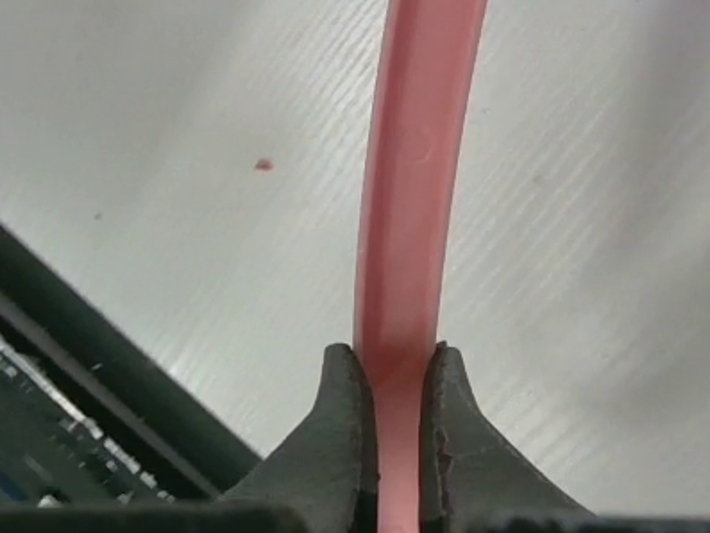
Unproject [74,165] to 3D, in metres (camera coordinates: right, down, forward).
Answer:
(-0.104, -0.038, 0.298)

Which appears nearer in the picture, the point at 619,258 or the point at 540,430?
the point at 619,258

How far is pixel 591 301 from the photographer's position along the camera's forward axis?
0.24 m

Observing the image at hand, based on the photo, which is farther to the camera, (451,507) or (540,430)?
(540,430)

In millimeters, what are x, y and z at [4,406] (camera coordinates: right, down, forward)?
(-149, 60, 340)

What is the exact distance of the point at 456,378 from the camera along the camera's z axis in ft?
0.40

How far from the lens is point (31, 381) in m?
0.33

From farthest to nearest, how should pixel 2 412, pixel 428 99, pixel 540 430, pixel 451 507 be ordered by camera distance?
pixel 2 412 → pixel 540 430 → pixel 428 99 → pixel 451 507

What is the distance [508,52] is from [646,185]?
0.06 meters

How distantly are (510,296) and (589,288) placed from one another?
0.03 meters

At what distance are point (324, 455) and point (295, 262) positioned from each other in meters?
0.18

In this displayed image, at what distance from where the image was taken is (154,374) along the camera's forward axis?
31.3 centimetres

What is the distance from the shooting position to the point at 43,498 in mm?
345

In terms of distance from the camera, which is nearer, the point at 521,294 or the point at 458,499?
the point at 458,499

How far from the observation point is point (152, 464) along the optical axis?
1.062 ft

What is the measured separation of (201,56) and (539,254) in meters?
0.13

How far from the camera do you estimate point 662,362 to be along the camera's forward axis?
236 millimetres

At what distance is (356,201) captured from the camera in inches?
10.23

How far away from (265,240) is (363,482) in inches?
7.78

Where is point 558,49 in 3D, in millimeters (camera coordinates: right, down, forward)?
(61, -64, 225)

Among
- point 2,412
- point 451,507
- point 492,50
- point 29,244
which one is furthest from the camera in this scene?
point 2,412

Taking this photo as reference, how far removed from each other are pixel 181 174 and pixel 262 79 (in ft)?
0.15

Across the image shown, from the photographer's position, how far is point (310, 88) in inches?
10.07
